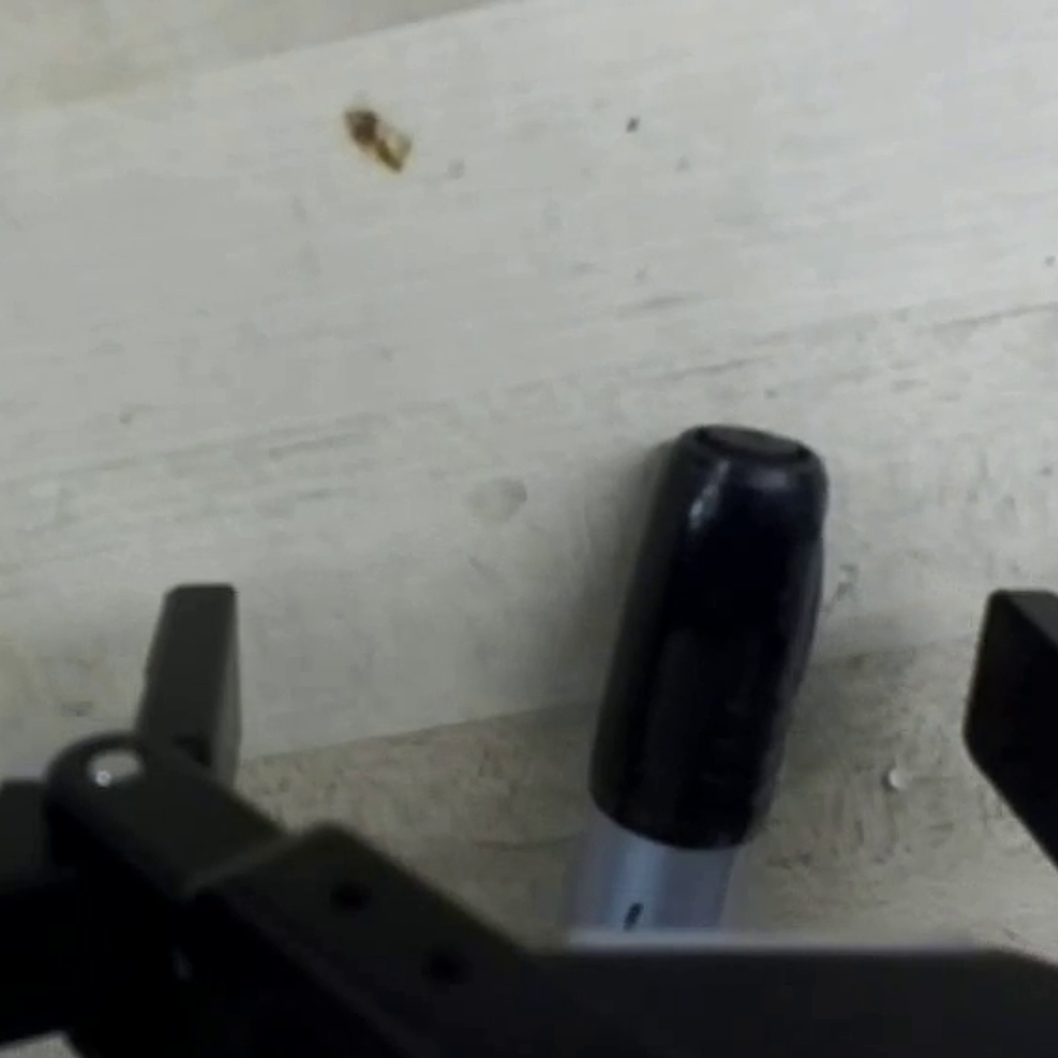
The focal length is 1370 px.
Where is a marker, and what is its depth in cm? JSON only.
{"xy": [706, 682], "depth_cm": 16.3}
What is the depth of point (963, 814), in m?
0.191
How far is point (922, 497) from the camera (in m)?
0.177
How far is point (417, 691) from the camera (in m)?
0.188
